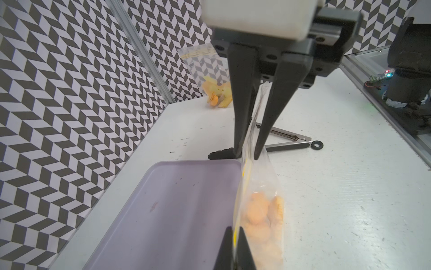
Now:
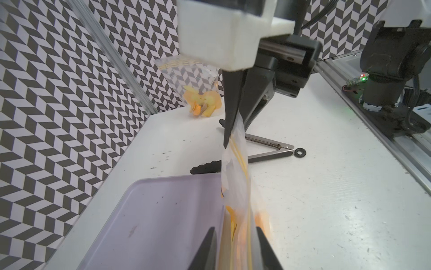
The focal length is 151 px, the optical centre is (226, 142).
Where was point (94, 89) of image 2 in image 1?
[120, 76]
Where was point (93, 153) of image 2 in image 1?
[118, 135]
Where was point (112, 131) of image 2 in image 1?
[134, 116]
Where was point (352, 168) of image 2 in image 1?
[371, 163]
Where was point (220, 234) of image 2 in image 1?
[235, 214]
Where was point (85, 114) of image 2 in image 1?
[112, 99]
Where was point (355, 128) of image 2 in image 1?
[377, 124]
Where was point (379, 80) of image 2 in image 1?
[406, 76]
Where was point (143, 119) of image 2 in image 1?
[162, 108]
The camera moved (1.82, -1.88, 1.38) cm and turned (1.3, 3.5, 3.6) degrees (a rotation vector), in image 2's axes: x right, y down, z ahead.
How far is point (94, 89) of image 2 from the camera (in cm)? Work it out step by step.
In image 1: (120, 76)
Lens distortion: small
With the camera's turn undone = (120, 76) rotated by (-1.3, -3.5, -3.6) degrees = (103, 84)
Disparity in x = 103 - 94 = 9 px, too small to triangulate
Estimated depth ~ 49.5 cm
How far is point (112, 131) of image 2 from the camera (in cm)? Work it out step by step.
In image 1: (134, 116)
Lens distortion: small
With the camera's turn undone = (134, 116) rotated by (-1.3, -3.5, -3.6) degrees = (120, 125)
Disparity in x = 120 - 112 = 8 px, too small to triangulate
Estimated depth ~ 53.2 cm
